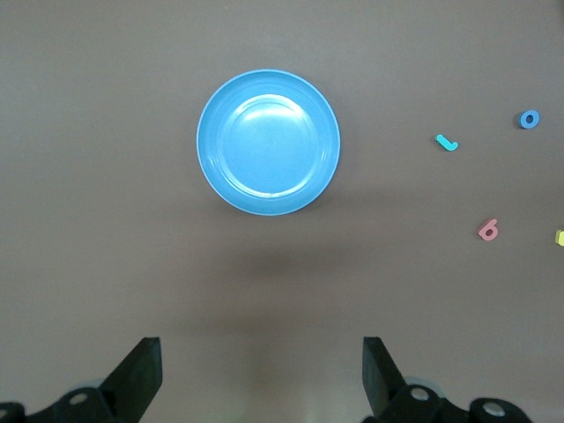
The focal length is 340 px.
the spot at (419, 147) camera depth: 19.2 in
the spot at (20, 217) camera range: 20.5 in
lens-to-spot at (507, 235) distance: 20.4 in
more distant of the spot at (473, 68) / the spot at (503, 308): The spot at (503, 308)
distance from camera to the spot at (206, 115): 18.1 in
